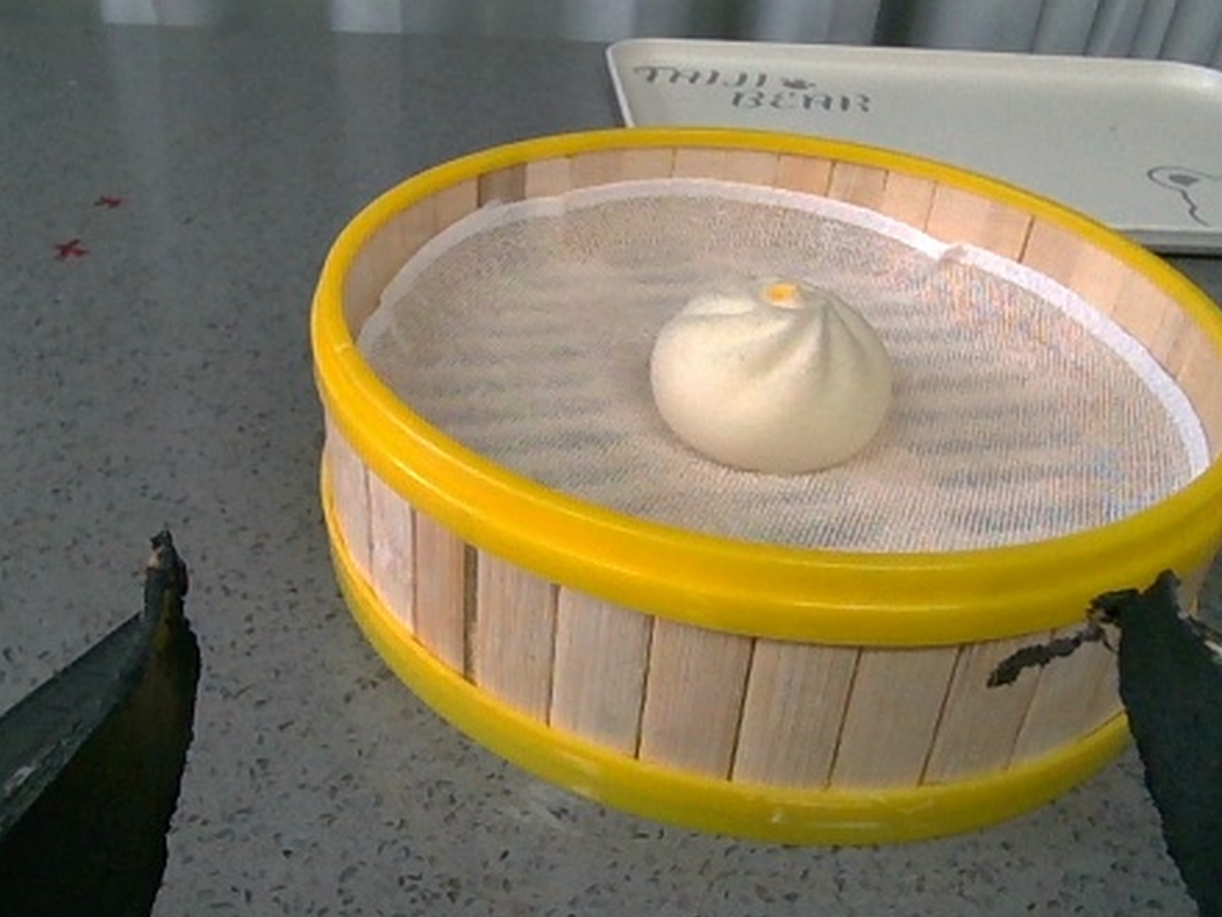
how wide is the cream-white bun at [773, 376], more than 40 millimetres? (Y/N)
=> Y.
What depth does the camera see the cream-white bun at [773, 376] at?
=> 25.3 centimetres.
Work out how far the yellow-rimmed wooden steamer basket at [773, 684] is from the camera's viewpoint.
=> 18.7 centimetres.
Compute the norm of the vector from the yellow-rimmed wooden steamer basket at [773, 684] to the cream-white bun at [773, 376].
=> 8.6 centimetres.
